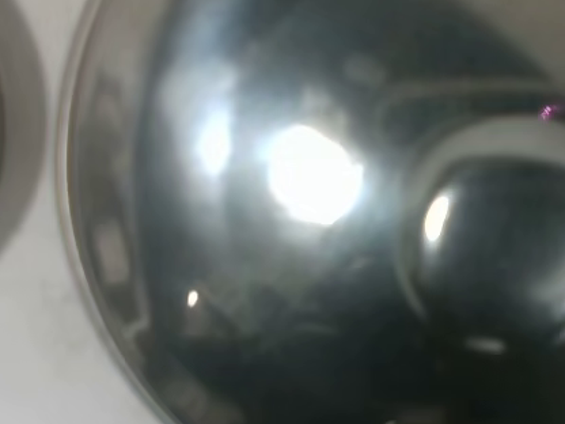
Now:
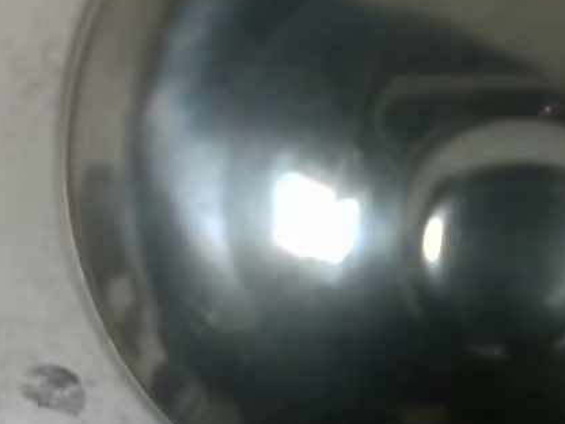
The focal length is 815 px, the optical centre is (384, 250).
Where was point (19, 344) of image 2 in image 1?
out of view
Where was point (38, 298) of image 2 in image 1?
out of view
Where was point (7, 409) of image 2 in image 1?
out of view
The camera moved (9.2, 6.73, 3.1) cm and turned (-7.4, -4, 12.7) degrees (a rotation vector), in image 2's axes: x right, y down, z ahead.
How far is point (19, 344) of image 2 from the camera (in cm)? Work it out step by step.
Same point in image 1: out of view, so can't triangulate
Estimated depth ≈ 16.5 cm
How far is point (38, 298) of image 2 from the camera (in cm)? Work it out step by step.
Same point in image 1: out of view, so can't triangulate
Estimated depth ≈ 16.5 cm
